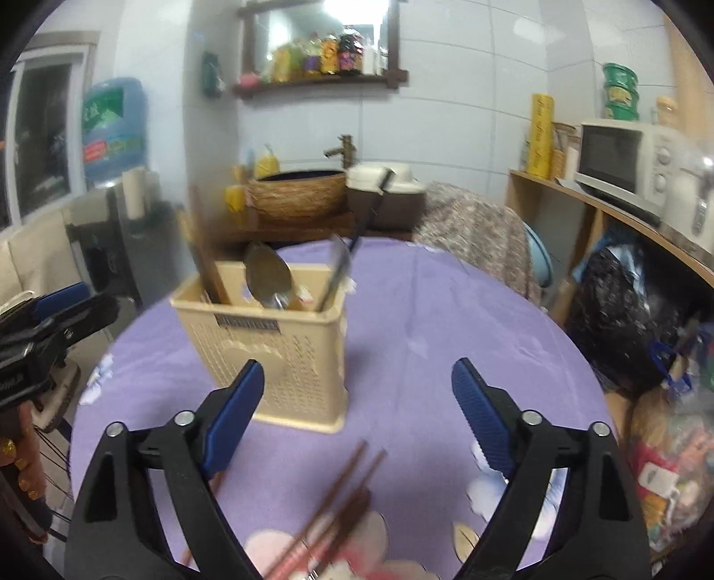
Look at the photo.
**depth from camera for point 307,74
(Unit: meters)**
0.858 m

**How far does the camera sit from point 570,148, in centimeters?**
68.6 cm

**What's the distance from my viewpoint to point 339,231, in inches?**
31.4 in

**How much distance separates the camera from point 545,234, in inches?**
41.0 in

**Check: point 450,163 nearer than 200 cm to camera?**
yes

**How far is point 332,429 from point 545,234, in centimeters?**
125.7 cm

